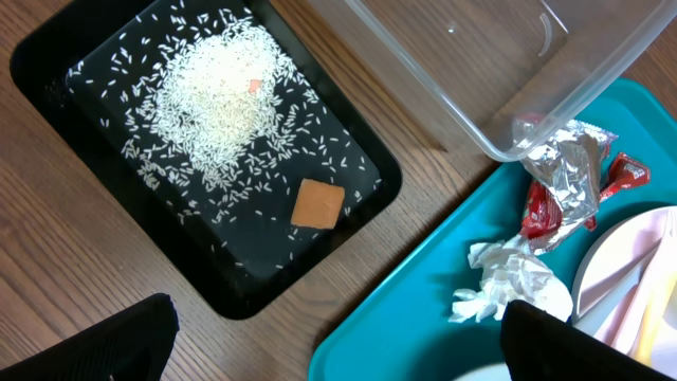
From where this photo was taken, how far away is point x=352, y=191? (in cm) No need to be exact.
It's roughly 31 cm from the lens.
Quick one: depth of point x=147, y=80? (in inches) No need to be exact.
The depth is 12 in.
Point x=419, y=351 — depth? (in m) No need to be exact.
The camera is 0.32 m from point x=419, y=351.
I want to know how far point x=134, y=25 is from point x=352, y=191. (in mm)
Looks like 235 mm.
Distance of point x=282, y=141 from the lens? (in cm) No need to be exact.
30 cm.
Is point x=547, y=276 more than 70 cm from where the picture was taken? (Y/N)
N
